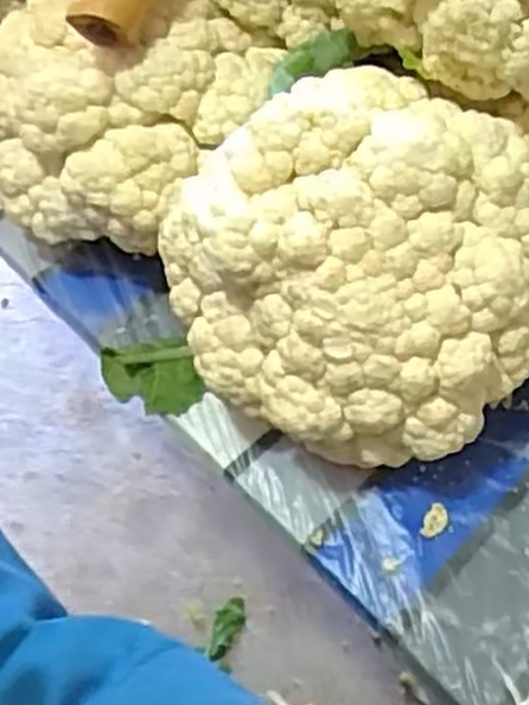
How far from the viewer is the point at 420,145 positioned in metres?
0.366

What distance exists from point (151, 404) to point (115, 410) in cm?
48.5

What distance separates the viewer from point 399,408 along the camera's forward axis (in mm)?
395

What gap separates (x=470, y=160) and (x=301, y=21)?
0.514 feet

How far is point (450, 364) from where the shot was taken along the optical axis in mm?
386

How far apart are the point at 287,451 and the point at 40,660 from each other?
0.599 feet

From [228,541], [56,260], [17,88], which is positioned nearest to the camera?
[17,88]

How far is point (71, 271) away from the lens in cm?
54.0

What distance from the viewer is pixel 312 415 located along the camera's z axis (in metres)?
0.399

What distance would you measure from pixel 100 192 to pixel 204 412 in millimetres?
126

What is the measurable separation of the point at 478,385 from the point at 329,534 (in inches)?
4.30

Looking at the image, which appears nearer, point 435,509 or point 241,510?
point 435,509

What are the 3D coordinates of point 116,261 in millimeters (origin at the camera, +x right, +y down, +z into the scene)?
(-84, -54, 530)

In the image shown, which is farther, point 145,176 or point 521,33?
point 145,176

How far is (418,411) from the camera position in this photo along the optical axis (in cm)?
39.6

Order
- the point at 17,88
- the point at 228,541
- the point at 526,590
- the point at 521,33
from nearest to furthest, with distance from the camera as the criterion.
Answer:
the point at 521,33, the point at 526,590, the point at 17,88, the point at 228,541

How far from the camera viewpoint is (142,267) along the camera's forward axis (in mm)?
528

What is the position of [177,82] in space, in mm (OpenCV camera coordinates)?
(-43, -137, 449)

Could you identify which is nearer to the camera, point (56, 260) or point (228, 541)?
point (56, 260)

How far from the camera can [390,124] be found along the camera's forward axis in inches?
14.83

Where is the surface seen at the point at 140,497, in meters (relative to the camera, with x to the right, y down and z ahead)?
(-0.114, 0.136, 0.898)

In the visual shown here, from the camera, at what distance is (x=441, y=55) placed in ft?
1.278

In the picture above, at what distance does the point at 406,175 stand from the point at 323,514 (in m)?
0.181
